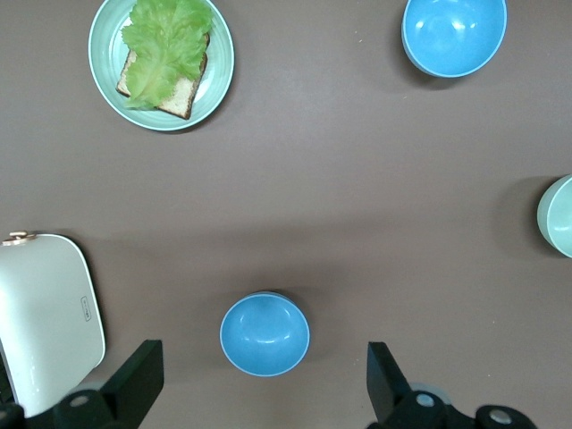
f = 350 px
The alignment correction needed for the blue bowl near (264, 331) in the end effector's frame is 2.9 centimeters to the left and 15.5 centimeters down.
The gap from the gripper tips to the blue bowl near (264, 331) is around 41.5 centimeters.
